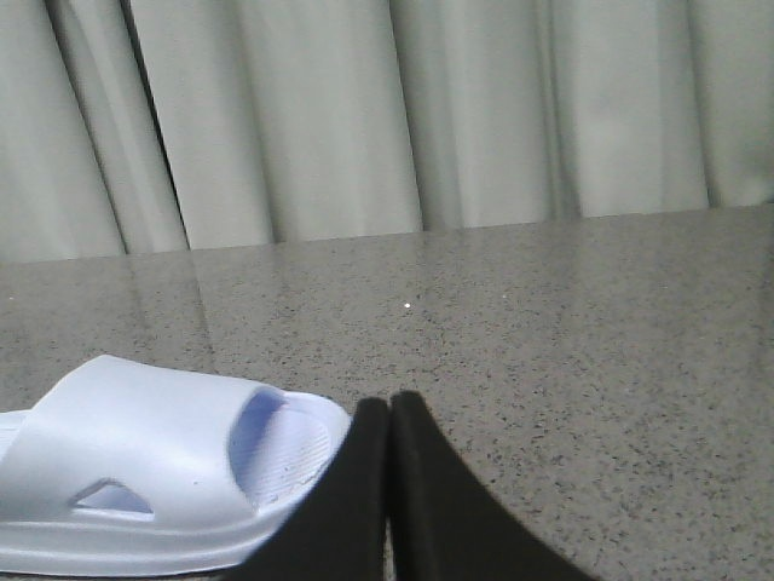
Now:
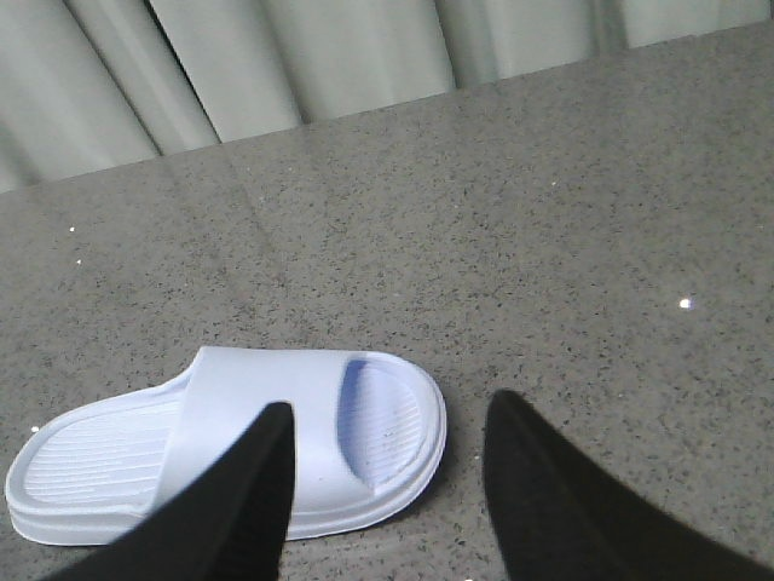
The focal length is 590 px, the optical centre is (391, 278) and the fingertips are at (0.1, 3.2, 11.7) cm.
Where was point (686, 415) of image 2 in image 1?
[624, 482]
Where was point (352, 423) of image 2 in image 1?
[252, 459]
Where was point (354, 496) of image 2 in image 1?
[232, 513]
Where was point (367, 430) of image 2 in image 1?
[266, 466]
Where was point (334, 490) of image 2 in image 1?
[209, 500]
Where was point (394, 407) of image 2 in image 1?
[303, 443]
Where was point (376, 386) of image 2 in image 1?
[288, 427]
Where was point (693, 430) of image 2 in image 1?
[632, 495]
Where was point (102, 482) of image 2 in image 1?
out of view
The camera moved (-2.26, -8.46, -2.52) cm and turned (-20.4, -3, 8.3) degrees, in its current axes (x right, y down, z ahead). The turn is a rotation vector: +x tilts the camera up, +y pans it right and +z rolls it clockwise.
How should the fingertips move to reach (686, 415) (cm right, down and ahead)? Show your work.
Match in image 1: (624, 482)
Lens distortion: small
With the camera's turn undone = (624, 482) rotated by (20.4, 3, -8.3) degrees = (660, 230)
Disparity in y = 230 - 415 = -185 px
Pixels from centre = 230 - 278 = -48 px
Depth = (focal length * move down - pixels from centre * move ahead) / disparity = (590 * (-8.46) - (-48) * (-2.52)) / (-185) = (-4991.4 - 120.96) / (-185) = -5112.36 / (-185) = 27.6 cm
Right of the camera ≈ 13.6 cm
Down from the camera ≈ 6.4 cm
From the fingertips = (right, down, depth) - fingertips = (13.6, 6.4, 27.6) - (0.1, 3.2, 11.7) = (13.5, 3.2, 15.9) cm
Would closing now pinch that exact spot? no
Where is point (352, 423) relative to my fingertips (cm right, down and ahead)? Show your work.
Match in image 1: (252, 459)
Lens distortion: small
With the camera's turn undone = (252, 459) rotated by (20.4, 3, -8.3) degrees = (301, 258)
Disparity in y = 258 - 423 = -165 px
Pixels from centre = 258 - 278 = -20 px
Depth = (focal length * move down - pixels from centre * move ahead) / disparity = (590 * (-8.46) - (-20) * (-2.52)) / (-165) = (-4991.4 - 50.4) / (-165) = -5041.8 / (-165) = 30.6 cm
Right of the camera = (x - centre x) * depth / focal length = (352 - 391) * 30.6 / 590 = -2.0 cm
Down from the camera = (y - centre y) * depth / focal length = (423 - 278) * 30.6 / 590 = 7.5 cm
From the fingertips = (right, down, depth) - fingertips = (-2.0, 7.5, 30.6) - (0.1, 3.2, 11.7) = (-2.1, 4.3, 18.9) cm
Would closing now pinch that exact spot? no
